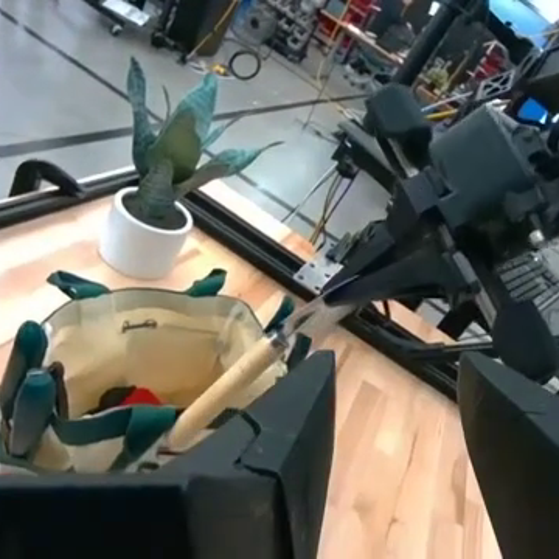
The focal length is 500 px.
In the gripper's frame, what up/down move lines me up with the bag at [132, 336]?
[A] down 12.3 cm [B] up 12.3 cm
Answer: [A]
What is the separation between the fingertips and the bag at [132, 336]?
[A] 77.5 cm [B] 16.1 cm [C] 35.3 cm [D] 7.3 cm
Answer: [C]
